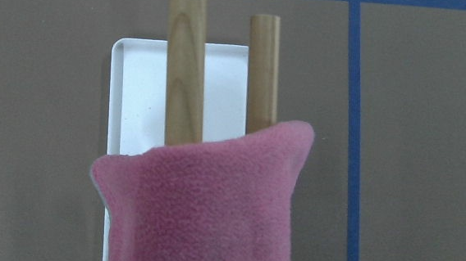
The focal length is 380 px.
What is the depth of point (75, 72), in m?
0.267
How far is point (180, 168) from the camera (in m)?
0.140
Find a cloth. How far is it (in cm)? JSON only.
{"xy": [200, 210], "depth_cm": 14.0}
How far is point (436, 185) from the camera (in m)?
0.312
